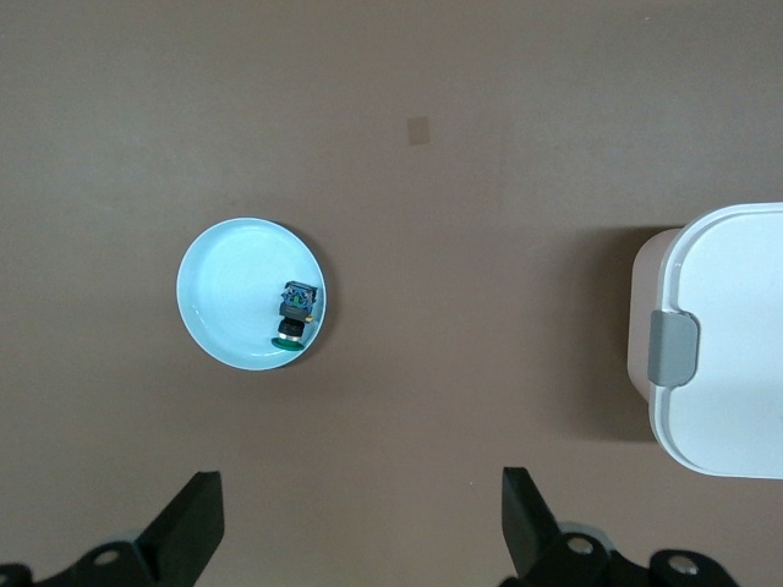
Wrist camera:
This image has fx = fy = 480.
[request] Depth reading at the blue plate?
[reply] 57.4 centimetres
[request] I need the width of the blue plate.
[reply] 18.4 centimetres
